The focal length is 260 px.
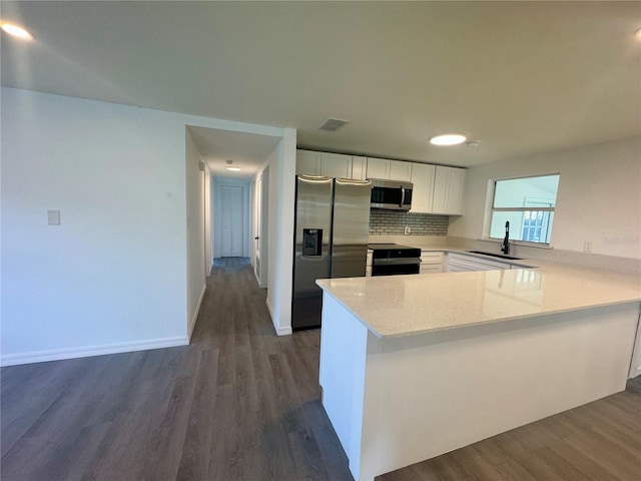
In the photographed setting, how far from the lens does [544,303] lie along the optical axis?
1469 millimetres

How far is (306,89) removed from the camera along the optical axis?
1.85 meters

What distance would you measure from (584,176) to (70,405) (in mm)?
5210

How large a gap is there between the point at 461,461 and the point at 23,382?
10.2ft

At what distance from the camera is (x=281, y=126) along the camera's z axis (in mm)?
2684

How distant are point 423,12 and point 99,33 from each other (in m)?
1.61

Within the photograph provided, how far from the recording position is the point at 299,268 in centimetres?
297

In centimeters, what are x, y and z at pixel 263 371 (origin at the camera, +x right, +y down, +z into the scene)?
(-49, 114, 223)

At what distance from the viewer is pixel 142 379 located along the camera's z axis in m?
2.05

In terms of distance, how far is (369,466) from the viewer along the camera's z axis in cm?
128

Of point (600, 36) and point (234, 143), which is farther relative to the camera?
point (234, 143)

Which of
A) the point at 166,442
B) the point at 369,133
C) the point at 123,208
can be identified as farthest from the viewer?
the point at 369,133

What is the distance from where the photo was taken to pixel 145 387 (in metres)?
1.96

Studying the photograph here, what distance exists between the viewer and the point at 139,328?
2453mm

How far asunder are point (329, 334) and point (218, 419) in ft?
2.99

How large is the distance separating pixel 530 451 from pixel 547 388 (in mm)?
426

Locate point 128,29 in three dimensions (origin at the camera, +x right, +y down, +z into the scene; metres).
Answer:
(-0.97, -1.06, 1.29)

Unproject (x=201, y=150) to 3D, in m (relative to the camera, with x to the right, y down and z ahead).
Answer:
(-1.60, -1.21, 3.44)

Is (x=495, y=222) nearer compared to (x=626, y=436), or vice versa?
(x=626, y=436)

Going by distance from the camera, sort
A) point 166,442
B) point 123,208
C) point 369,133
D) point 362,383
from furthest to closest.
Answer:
point 369,133 → point 123,208 → point 166,442 → point 362,383

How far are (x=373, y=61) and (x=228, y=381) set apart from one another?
2.49 metres

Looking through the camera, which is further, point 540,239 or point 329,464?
point 540,239

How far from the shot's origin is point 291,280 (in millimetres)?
2957
